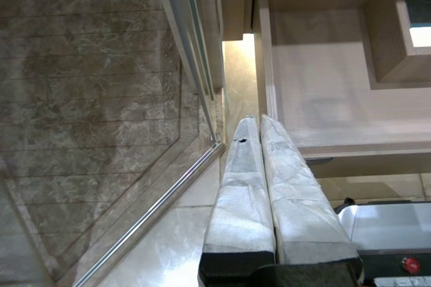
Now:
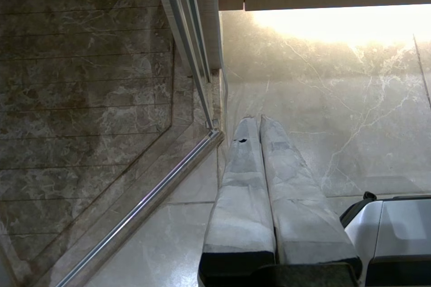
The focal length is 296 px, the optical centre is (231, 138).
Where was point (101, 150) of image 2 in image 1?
[118, 159]
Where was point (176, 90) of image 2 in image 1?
[183, 106]
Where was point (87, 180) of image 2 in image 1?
[106, 186]
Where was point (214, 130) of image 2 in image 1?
[217, 142]
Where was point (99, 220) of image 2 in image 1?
[118, 221]
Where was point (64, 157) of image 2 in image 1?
[85, 166]
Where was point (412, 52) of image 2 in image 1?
hidden
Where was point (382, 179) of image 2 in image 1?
[364, 185]
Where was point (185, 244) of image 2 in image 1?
[192, 242]
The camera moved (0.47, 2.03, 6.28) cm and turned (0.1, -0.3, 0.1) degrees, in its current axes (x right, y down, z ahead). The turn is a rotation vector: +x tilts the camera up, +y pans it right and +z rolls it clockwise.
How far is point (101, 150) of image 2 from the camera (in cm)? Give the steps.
In image 1: (118, 159)
Lens distortion: small
With the camera's turn undone = (118, 159) rotated by (-0.1, 0.3, -0.1) degrees = (120, 160)
Disparity in x = 120 - 101 = 19 px
Pixels from centre = 120 - 231 = -111 px
Depth = (focal length * move right - pixels from centre * move ahead) / disparity = (296 * 0.47 - (-111) * 6.28) / 19 = (139.12 - (-697.08)) / 19 = 836.2 / 19 = 44.0 cm
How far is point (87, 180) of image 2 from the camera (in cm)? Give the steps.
In image 1: (106, 186)
Lens distortion: small
With the camera's turn undone = (106, 186) rotated by (-0.1, 0.3, -0.1) degrees = (108, 187)
Disparity in x = 108 - 87 = 21 px
Pixels from centre = 108 - 231 = -123 px
Depth = (focal length * move right - pixels from centre * move ahead) / disparity = (296 * 0.47 - (-123) * 6.28) / 21 = (139.12 - (-772.44)) / 21 = 911.56 / 21 = 43.4 cm
